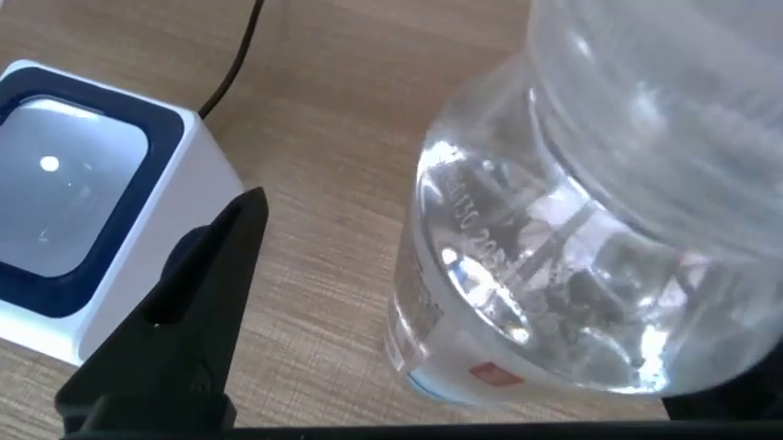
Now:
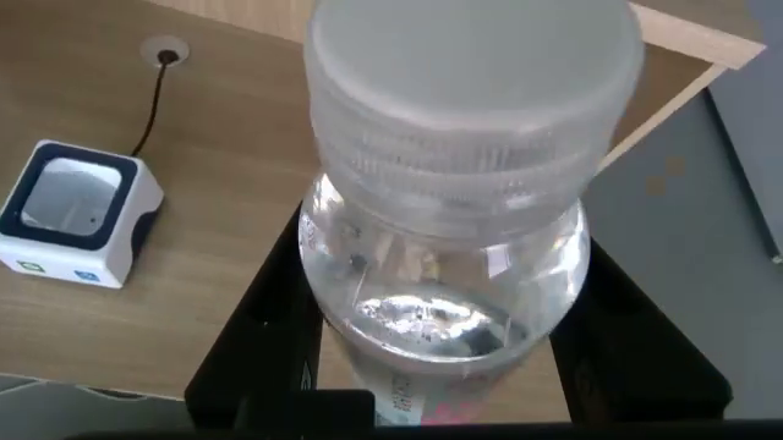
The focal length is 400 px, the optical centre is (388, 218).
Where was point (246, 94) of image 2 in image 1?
[396, 25]
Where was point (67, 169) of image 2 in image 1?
[48, 124]
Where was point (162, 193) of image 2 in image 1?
[238, 189]
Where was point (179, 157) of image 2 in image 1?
[276, 123]
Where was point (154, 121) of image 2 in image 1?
[245, 63]
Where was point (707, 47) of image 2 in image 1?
out of view
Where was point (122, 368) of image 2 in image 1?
out of view
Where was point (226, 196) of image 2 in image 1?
[353, 201]
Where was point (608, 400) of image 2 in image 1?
on the gripper
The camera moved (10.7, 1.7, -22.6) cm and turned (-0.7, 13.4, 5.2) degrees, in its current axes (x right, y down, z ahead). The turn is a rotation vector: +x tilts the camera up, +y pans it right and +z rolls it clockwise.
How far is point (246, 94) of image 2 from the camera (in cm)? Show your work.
Match in image 1: (396, 25)
Lens distortion: small
Without the rotation = (396, 25) rotated by (0.7, -13.4, -5.2) degrees = (282, 18)
Parallax in y = 18 - 94 = -76 px
Pixels from centre = 18 - 218 = -200 px
Depth = (focal length * move down - pixels from centre * move ahead) / parallax = (400 * 1.7 - (-200) * (-22.6)) / (-76) = (680 - 4520) / (-76) = -3840 / (-76) = 50.5 cm
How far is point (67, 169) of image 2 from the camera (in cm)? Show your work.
Match in image 1: (48, 124)
Lens distortion: small
Without the rotation = (48, 124) rotated by (0.7, -13.4, -5.2) degrees = (-170, 136)
Parallax in x = -170 - 67 = -237 px
Pixels from centre = -170 - 388 = -558 px
Depth = (focal length * move right - pixels from centre * move ahead) / parallax = (400 * 10.7 - (-558) * (-22.6)) / (-237) = (4280 - 12610.8) / (-237) = -8330.8 / (-237) = 35.2 cm
